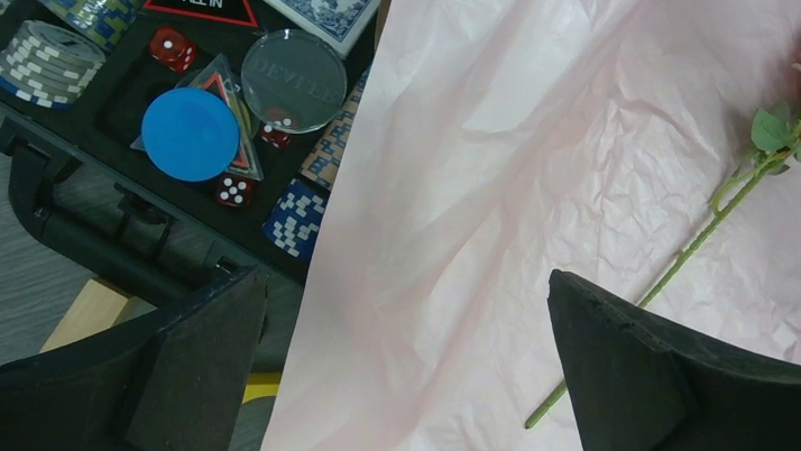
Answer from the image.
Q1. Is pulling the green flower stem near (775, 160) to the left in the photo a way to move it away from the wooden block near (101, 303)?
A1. no

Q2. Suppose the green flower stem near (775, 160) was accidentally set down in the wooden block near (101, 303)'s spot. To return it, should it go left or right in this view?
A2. right

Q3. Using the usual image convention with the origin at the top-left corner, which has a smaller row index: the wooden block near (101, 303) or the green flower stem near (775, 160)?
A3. the green flower stem

